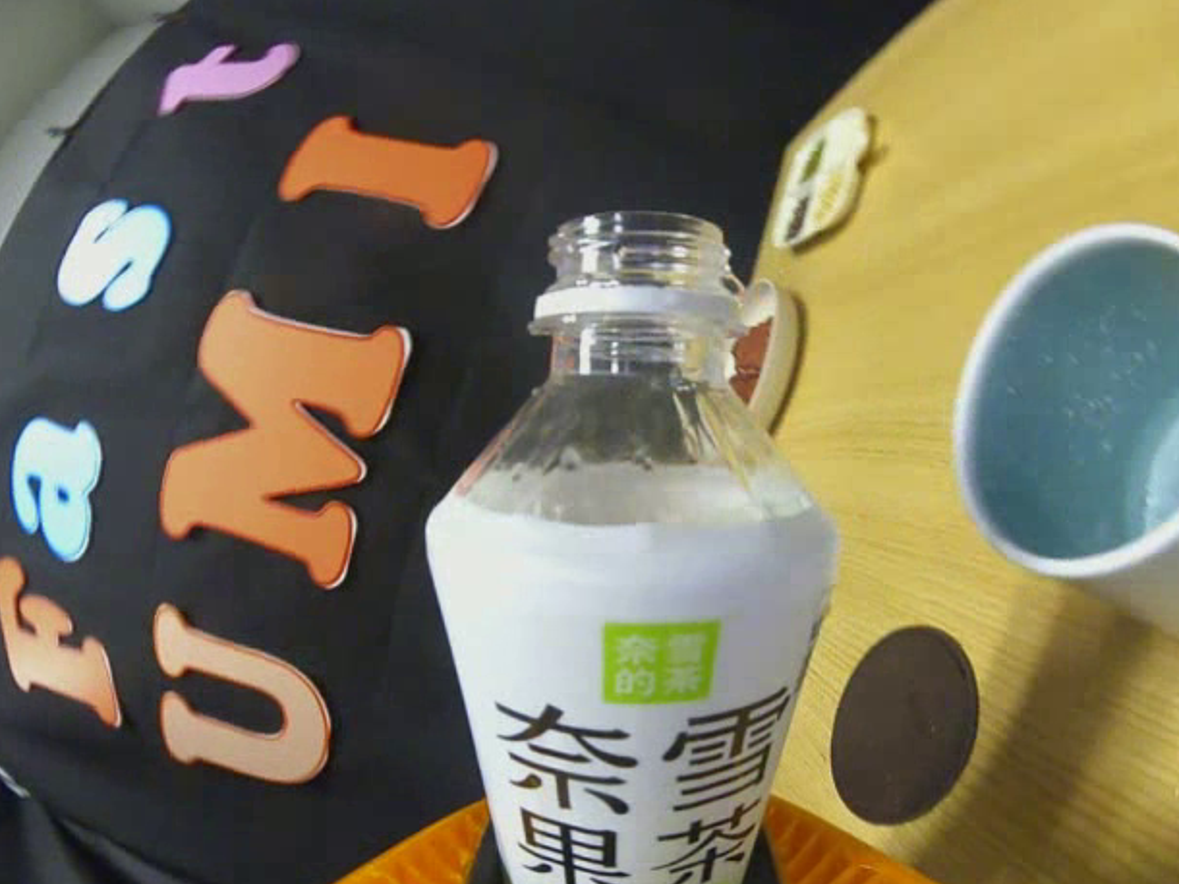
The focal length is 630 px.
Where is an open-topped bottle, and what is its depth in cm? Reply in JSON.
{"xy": [629, 641], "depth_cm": 7.5}
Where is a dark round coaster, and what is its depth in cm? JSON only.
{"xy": [905, 724], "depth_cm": 28.5}
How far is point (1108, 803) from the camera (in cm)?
15.9
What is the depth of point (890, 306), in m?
0.406
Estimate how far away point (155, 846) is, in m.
0.748
